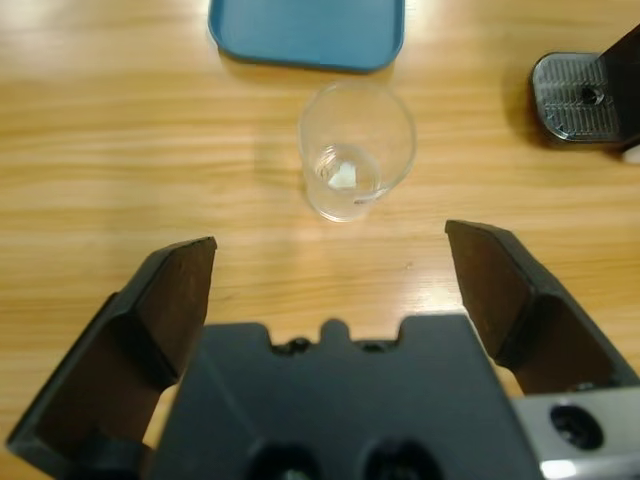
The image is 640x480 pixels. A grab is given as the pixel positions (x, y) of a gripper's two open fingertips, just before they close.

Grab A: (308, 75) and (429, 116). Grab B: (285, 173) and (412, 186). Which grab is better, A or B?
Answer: B

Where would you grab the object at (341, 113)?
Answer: [[294, 161], [394, 195]]

